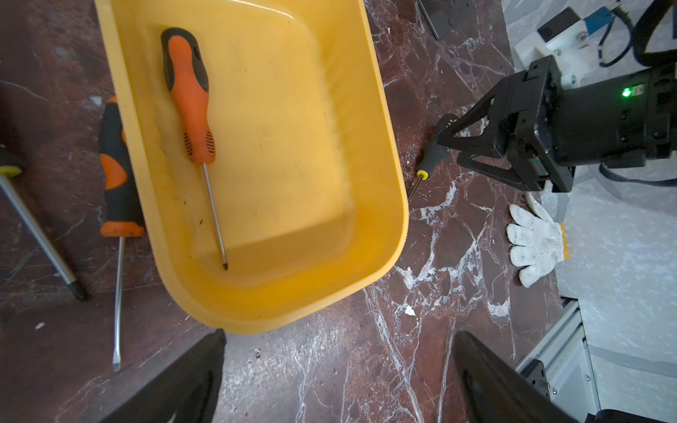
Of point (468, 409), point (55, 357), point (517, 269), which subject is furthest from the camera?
point (517, 269)

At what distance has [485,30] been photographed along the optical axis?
0.43m

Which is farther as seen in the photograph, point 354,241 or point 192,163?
point 354,241

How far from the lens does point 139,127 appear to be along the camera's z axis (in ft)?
0.36

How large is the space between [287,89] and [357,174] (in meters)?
0.10

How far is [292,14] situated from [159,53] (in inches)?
4.69

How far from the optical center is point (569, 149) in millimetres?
182

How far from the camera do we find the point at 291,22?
0.22 m

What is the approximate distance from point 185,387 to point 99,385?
0.12m

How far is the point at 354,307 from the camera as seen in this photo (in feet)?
0.76

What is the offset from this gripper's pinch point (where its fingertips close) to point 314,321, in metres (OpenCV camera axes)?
(-0.019, 0.041, 0.114)

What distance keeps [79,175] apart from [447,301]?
0.36m

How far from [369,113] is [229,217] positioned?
0.450 ft

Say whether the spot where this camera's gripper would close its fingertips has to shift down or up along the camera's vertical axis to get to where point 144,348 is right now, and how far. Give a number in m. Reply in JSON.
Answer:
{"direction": "down", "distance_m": 0.032}

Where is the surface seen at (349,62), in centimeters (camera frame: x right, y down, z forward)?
(1.1, -12.0, 20.5)

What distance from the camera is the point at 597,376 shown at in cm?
49.6

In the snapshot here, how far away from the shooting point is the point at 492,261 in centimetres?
36.0

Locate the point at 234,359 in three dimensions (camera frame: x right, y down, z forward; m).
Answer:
(-0.075, 0.103, 0.175)

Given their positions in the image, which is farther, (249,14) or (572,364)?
(572,364)

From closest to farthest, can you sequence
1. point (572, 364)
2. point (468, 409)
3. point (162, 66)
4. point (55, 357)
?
point (468, 409) → point (55, 357) → point (162, 66) → point (572, 364)

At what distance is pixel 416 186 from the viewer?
0.29 metres

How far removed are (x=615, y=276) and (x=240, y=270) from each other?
0.67m

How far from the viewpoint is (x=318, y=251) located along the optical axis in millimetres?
213

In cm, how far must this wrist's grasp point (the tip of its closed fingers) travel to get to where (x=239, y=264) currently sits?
11.2

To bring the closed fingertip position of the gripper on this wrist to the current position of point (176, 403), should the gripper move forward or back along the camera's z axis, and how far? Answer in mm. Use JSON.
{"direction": "back", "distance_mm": 26}

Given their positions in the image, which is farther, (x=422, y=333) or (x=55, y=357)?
(x=422, y=333)

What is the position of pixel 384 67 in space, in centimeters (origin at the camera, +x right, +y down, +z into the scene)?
(5.8, -16.3, 28.8)
